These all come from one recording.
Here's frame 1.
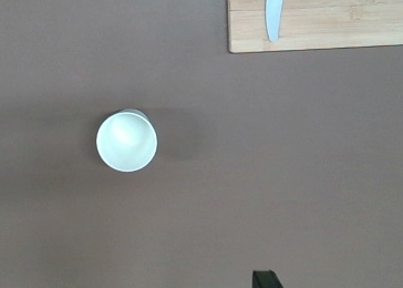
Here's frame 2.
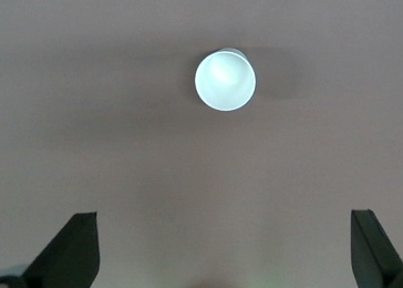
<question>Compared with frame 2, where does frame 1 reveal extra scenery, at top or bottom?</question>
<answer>Top</answer>
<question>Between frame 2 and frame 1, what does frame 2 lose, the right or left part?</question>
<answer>Right</answer>
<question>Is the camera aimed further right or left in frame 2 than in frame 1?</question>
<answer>Left</answer>
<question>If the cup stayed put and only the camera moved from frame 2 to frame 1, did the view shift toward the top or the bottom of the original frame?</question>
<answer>The top</answer>
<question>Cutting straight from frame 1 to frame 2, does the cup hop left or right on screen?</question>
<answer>Right</answer>
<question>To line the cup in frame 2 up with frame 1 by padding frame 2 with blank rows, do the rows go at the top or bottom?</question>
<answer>Top</answer>
